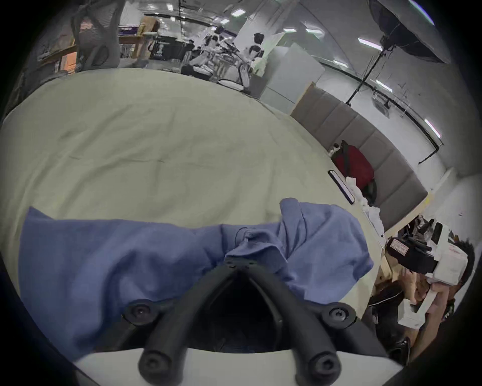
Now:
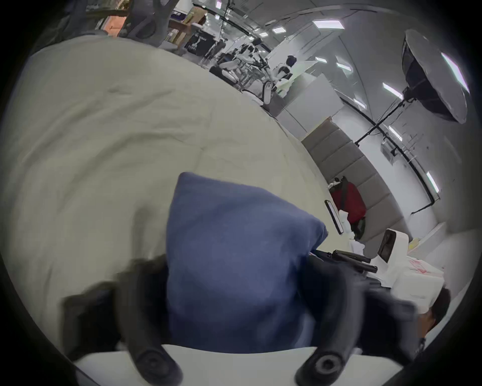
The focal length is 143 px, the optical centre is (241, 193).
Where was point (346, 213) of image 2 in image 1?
[354, 179]
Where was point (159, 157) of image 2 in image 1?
[113, 190]
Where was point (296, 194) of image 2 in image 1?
[291, 175]
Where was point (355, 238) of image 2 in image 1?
[369, 203]
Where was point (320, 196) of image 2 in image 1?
[322, 169]
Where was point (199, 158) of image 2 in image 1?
[158, 173]
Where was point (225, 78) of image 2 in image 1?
[197, 74]
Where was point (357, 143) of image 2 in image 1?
[348, 103]
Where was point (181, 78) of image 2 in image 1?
[139, 90]
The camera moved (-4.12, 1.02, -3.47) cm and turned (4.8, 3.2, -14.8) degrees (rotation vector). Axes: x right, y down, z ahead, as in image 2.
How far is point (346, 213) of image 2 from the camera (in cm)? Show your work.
In image 1: (354, 179)
Lens distortion: too large to triangulate
Estimated depth: about 60.5 cm
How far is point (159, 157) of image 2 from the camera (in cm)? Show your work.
In image 1: (113, 190)
Lens distortion: too large to triangulate
Estimated depth: about 13.3 cm
